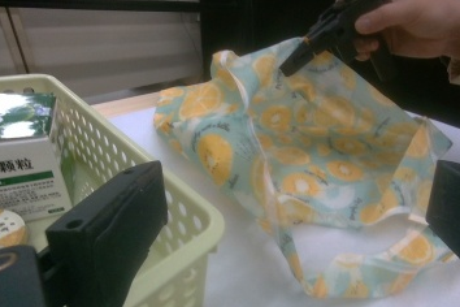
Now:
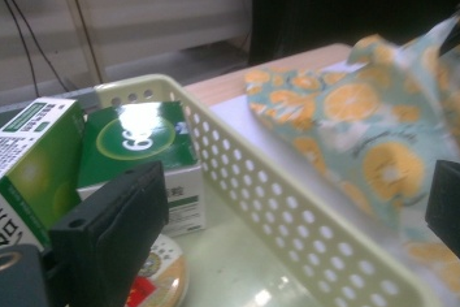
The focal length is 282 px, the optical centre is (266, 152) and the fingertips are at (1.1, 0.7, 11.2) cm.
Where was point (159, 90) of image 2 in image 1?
[42, 88]
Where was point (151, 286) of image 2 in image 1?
out of view
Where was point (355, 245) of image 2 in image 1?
[176, 191]
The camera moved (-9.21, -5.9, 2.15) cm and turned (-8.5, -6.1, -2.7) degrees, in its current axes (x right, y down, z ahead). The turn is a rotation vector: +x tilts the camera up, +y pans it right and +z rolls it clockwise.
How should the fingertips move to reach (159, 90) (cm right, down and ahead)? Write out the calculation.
Same point in image 1: (42, 88)
Lens distortion: small
Corrected for the turn = (42, 88) rotated by (8.5, 6.1, 2.7) degrees = (82, 39)
Parallax in x = 82 − 159 = -77 px
Pixels from centre = 82 − 266 = -184 px
Depth = (focal length × move right − pixels from centre × move ahead) ÷ parallax = (282 × (-9.21) − (-184) × 2.15) ÷ (-77) = (-2597.22 − (-395.6)) ÷ (-77) = -2201.62 ÷ (-77) = 28.6 cm
Right of the camera = (x − centre x) × depth ÷ focal length = (159 − 266) × 28.6 ÷ 282 = -10.9 cm
Down from the camera = (y − centre y) × depth ÷ focal length = (90 − 152) × 28.6 ÷ 282 = -6.3 cm
Offset = (right, down, depth) − fingertips = (-10.9, -6.3, 28.6) − (1.1, 0.7, 11.2) = (-12.0, -7.0, 17.4) cm
Is that point where the fingertips would close? no
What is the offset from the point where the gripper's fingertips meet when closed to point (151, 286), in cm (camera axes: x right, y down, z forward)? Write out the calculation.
Same point in image 1: out of view, so can't triangulate
Estimated depth ≈ 18.2 cm
Right of the camera = (x − centre x) × depth ÷ focal length = (151 − 266) × 18.2 ÷ 282 = -7.4 cm
Down from the camera = (y − centre y) × depth ÷ focal length = (286 − 152) × 18.2 ÷ 282 = 8.6 cm
Offset = (right, down, depth) − fingertips = (-7.4, 8.6, 18.2) − (1.1, 0.7, 11.2) = (-8.5, 7.9, 7.0) cm
Is that point where the fingertips would close? no
